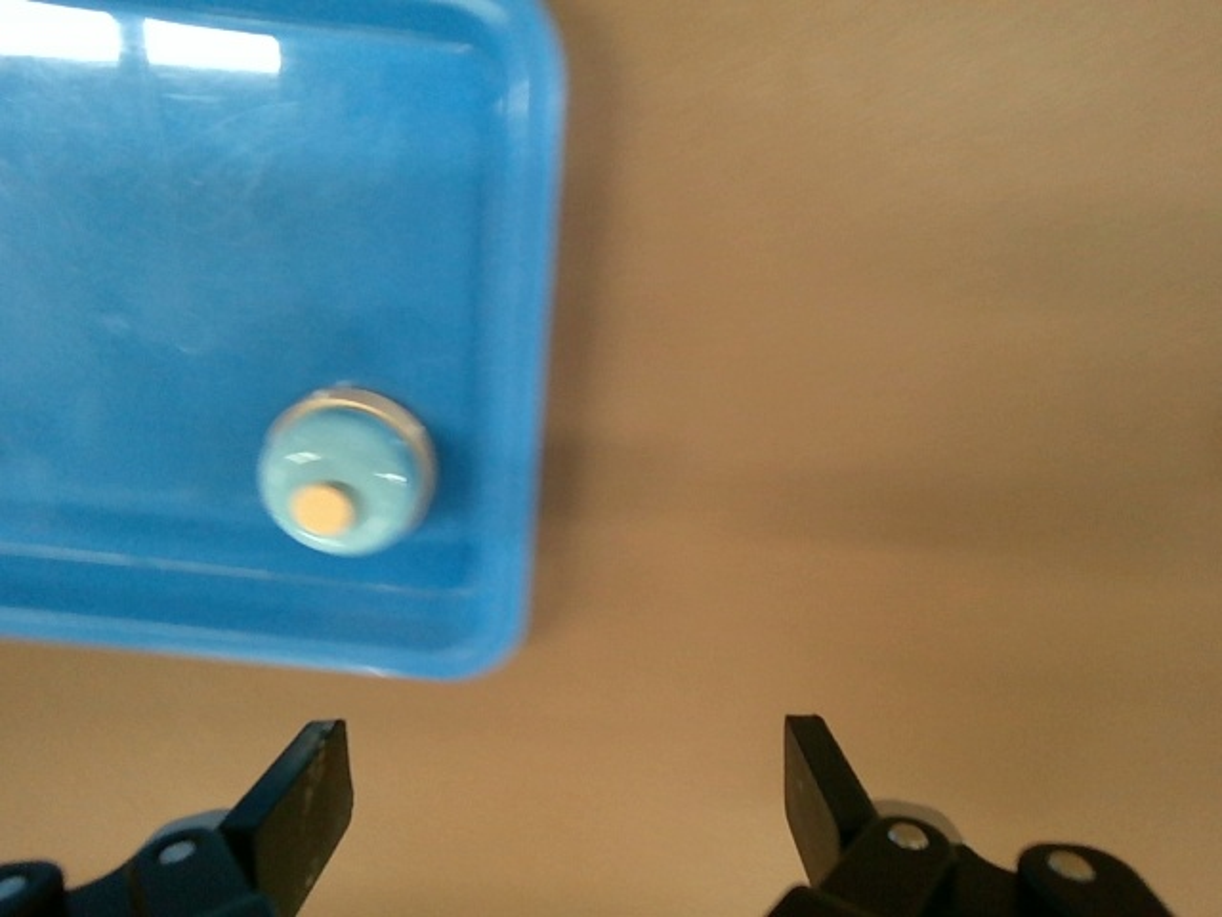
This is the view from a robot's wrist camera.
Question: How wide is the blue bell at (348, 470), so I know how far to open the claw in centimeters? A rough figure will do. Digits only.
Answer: 6

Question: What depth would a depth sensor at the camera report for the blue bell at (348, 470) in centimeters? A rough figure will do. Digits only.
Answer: 27

